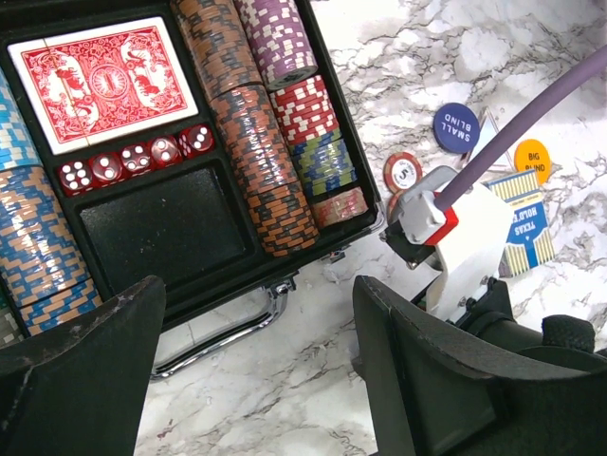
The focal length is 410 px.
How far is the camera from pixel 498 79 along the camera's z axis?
16.54 inches

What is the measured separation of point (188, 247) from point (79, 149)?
9.0cm

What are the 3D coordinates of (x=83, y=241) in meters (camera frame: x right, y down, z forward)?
(-0.128, 0.008, 0.231)

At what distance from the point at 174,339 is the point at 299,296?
0.097 metres

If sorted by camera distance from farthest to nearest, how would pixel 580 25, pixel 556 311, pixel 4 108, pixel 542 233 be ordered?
pixel 580 25, pixel 556 311, pixel 542 233, pixel 4 108

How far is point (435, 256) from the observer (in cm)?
20.7

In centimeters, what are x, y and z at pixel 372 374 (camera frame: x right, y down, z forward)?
(2.0, 4.3, 12.1)

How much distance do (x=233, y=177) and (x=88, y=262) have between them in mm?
104

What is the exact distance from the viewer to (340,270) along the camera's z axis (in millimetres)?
333

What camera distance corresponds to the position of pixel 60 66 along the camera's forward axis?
0.231m

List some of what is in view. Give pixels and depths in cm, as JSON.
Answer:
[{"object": "open briefcase", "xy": [160, 223], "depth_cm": 26.9}]

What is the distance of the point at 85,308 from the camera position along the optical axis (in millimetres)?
215

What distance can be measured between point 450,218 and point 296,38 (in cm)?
16.0

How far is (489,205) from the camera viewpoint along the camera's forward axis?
0.207 m

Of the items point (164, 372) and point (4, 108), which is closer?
point (4, 108)

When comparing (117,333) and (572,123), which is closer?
(117,333)

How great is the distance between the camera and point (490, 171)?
1.335ft

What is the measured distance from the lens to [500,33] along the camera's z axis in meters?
0.425
